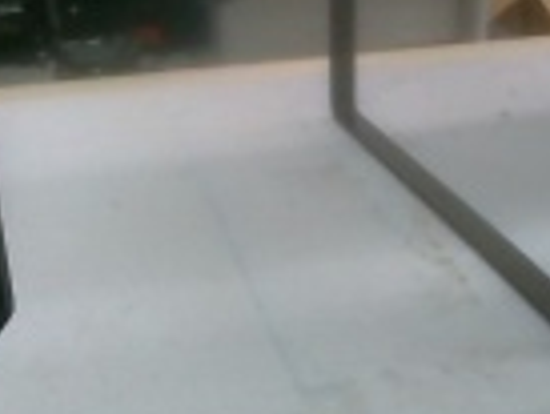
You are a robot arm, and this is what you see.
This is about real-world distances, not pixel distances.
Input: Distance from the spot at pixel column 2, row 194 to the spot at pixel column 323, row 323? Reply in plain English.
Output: Going straight from the spot at pixel column 323, row 323 to the spot at pixel column 2, row 194 covers 14.7 centimetres.
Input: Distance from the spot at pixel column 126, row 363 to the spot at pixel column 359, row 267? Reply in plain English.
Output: Going straight from the spot at pixel column 359, row 267 to the spot at pixel column 126, row 363 covers 7.7 centimetres.
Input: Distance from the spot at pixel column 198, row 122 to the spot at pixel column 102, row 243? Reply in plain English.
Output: Going straight from the spot at pixel column 102, row 243 to the spot at pixel column 198, row 122 covers 10.8 centimetres.
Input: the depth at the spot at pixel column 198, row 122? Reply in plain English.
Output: The spot at pixel column 198, row 122 appears at a camera distance of 38.8 centimetres.
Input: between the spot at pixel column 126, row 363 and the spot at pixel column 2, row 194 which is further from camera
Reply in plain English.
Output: Of the spot at pixel column 126, row 363 and the spot at pixel column 2, row 194, the one with the larger depth is the spot at pixel column 2, row 194.
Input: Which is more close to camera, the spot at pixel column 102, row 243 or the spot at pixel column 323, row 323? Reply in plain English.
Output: Of the spot at pixel column 102, row 243 and the spot at pixel column 323, row 323, the lower depth value goes to the spot at pixel column 323, row 323.
